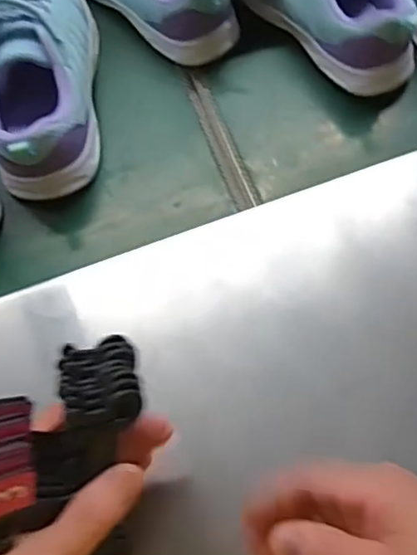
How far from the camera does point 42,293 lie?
17.18 inches

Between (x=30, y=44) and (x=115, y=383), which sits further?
(x=30, y=44)

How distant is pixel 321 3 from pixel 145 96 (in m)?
0.17

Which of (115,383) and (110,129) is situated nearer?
(115,383)

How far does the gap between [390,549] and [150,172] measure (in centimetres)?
32.4

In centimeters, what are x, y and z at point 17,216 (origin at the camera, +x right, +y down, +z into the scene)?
(-15.1, -5.0, 47.3)

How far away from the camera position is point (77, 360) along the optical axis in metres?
0.29

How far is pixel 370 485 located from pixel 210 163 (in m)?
0.28

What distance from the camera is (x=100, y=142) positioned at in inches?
19.39

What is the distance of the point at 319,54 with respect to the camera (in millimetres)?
491

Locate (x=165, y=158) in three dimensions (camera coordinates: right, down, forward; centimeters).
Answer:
(-3.6, -10.2, 48.9)

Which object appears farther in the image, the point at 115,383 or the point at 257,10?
the point at 257,10

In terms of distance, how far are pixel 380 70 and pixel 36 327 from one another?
0.34 meters

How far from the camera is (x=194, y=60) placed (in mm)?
505

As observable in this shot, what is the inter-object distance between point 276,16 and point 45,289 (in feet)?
1.03

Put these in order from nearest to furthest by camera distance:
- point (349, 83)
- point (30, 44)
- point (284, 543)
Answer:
1. point (284, 543)
2. point (30, 44)
3. point (349, 83)

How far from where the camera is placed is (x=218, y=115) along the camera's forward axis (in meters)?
0.50

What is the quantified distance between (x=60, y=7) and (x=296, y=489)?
0.41m

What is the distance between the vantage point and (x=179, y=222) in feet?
1.53

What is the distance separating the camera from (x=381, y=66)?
46.4 cm

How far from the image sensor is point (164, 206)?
470mm

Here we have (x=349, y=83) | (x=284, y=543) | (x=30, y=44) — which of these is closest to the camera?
(x=284, y=543)

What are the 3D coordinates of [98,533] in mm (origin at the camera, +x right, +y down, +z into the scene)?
(-48, 112, 283)
